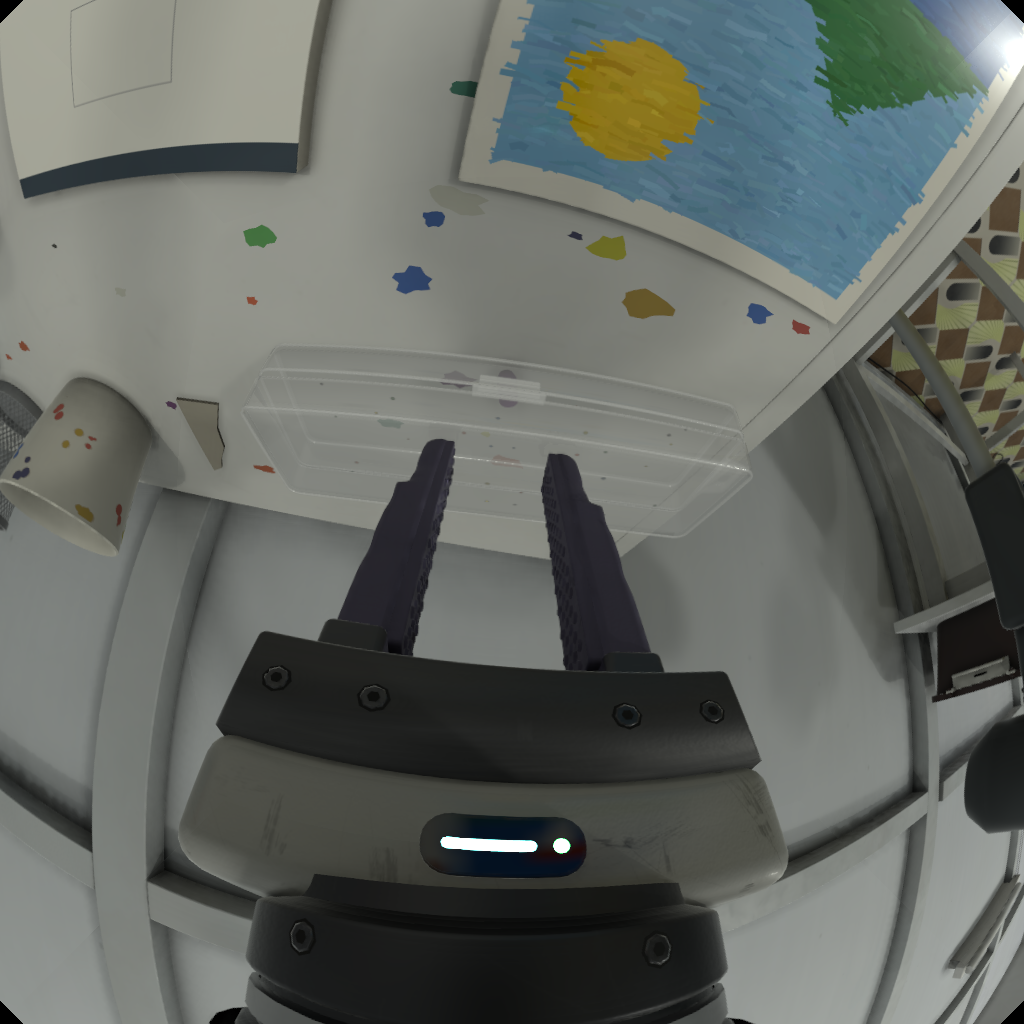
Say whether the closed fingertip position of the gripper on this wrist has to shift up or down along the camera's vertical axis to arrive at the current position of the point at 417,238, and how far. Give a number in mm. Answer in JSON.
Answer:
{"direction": "up", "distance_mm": 74}

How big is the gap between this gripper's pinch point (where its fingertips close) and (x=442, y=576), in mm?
224

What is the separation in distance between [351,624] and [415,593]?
20 mm

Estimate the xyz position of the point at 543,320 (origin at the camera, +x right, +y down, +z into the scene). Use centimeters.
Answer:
(1.2, -7.3, 15.2)

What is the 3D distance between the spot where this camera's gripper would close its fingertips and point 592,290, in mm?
76

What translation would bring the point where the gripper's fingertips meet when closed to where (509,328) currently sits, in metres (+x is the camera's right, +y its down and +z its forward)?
(0.004, -0.053, -0.011)

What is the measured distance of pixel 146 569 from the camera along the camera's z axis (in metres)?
0.261

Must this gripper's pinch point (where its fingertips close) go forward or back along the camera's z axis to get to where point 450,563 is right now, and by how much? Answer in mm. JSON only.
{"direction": "forward", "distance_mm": 210}

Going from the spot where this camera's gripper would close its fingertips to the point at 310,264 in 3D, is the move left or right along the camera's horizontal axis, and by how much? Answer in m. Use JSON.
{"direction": "left", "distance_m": 0.070}

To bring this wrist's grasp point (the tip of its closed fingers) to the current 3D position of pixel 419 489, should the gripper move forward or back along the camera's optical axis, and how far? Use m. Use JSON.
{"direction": "back", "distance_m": 0.043}

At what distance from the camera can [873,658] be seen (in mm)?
468

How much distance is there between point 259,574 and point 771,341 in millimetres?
393

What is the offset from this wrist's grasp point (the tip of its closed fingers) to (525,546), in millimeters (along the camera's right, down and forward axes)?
(16, 46, 172)

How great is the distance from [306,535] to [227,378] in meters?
0.198

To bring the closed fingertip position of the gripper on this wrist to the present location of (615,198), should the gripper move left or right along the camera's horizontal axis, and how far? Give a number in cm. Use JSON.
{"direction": "right", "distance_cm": 3.6}

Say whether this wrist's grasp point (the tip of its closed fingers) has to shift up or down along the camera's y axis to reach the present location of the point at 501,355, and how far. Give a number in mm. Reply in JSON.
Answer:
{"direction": "up", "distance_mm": 47}

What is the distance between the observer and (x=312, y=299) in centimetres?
14.3

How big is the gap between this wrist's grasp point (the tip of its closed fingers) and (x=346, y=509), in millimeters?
180

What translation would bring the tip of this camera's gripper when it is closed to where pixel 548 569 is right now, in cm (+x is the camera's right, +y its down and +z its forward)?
(3.9, 7.3, 23.3)

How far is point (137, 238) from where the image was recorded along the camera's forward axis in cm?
10.1
